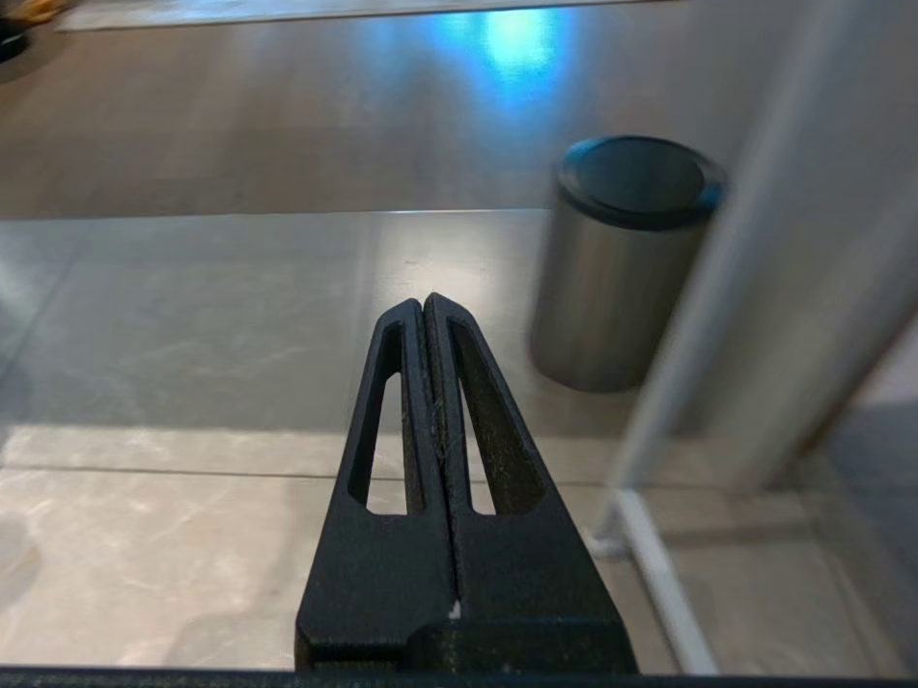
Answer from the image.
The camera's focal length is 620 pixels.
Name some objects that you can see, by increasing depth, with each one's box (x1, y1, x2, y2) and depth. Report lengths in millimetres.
- metal trash can: [530, 136, 724, 392]; 723 mm
- black object: [558, 135, 725, 232]; 761 mm

